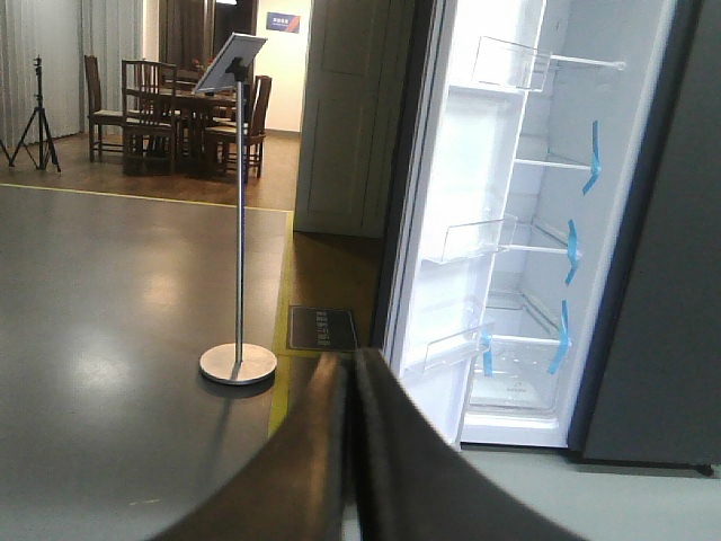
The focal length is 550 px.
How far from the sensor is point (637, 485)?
1605 mm

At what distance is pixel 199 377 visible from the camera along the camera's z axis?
192.3 centimetres

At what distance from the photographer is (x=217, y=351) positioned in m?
2.036

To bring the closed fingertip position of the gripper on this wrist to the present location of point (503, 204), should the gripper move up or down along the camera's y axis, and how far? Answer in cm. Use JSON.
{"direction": "up", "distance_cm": 13.1}

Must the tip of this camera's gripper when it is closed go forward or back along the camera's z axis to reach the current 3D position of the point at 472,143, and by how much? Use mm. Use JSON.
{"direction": "forward", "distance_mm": 1137}

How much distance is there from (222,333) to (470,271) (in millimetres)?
1237

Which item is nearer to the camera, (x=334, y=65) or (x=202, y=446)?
(x=202, y=446)

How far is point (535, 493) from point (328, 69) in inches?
114.36

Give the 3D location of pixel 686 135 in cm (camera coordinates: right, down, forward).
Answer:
(83.9, -27.3, 139.1)

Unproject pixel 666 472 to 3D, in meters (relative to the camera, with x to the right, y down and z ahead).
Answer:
(0.951, 0.678, 1.674)

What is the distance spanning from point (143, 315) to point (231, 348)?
1.725ft

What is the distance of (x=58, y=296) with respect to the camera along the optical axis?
2424mm

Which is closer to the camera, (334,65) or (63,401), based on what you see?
(63,401)

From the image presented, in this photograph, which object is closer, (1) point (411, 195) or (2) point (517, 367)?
(1) point (411, 195)

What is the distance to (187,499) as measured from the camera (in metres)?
1.373

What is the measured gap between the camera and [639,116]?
144.6 centimetres

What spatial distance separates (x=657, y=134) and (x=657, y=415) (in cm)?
80.3

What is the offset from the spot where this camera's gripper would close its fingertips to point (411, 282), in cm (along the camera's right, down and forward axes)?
(13.9, 4.9, 108.7)

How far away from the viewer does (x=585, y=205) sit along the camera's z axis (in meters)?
1.654

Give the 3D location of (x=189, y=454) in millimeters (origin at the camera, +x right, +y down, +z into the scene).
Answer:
(-432, 572, 1535)

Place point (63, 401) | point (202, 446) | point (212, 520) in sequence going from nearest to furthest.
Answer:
point (212, 520) < point (202, 446) < point (63, 401)

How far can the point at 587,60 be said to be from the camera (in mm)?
1678

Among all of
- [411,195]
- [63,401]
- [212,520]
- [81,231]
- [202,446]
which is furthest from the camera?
[81,231]

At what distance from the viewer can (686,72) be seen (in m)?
1.347

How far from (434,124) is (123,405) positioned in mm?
1283

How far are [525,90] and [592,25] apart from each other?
624 millimetres

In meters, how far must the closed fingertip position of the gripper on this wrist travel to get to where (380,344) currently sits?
1.158
